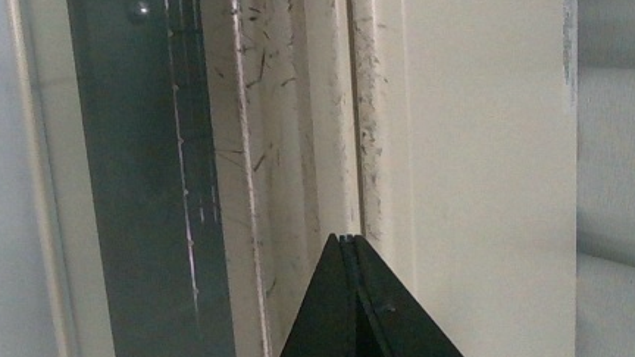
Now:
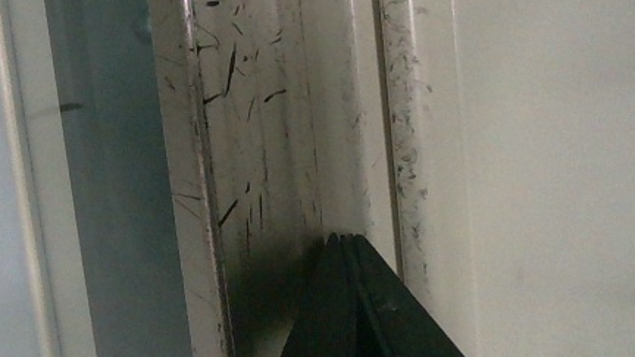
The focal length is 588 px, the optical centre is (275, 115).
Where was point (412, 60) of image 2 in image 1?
[374, 60]
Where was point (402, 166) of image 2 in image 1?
[365, 133]
